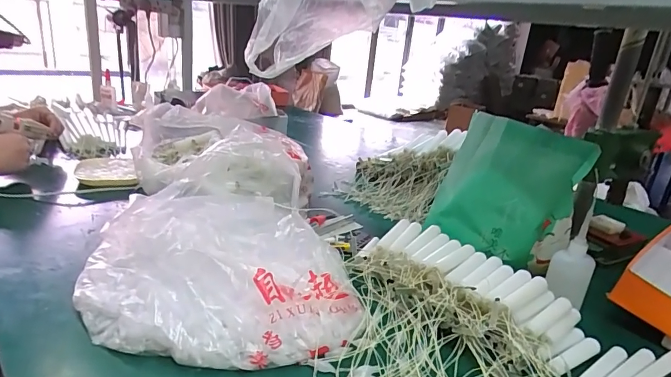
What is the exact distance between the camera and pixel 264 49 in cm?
63.3

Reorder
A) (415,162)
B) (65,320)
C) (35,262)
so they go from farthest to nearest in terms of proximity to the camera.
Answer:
1. (415,162)
2. (35,262)
3. (65,320)

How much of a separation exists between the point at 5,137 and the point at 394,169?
0.792m

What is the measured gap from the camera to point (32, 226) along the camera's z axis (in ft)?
2.406

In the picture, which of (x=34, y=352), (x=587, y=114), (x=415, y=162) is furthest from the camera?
(x=415, y=162)

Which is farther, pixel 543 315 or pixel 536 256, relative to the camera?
pixel 536 256

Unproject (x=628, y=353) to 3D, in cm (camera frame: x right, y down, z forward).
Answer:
(34.0, 19.2, 49.1)

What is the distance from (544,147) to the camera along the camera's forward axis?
0.536 m

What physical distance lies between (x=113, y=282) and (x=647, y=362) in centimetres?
62.4

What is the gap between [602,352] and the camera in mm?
490

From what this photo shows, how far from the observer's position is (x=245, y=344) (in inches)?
17.43

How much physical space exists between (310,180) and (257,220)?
0.800ft

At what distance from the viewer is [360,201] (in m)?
0.906

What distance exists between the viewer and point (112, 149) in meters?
1.098

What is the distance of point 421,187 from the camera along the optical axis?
0.893 m

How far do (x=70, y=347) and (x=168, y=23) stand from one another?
65.49 inches

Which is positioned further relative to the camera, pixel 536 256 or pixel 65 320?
pixel 536 256

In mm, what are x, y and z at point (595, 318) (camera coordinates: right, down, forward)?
(346, 173, 563)

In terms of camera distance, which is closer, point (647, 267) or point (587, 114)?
point (647, 267)

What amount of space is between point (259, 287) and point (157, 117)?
500 millimetres

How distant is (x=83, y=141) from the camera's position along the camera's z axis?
108.9cm

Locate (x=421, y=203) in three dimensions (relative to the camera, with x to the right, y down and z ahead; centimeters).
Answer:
(17.2, 3.1, 84.6)

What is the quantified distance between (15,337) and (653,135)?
0.882 metres
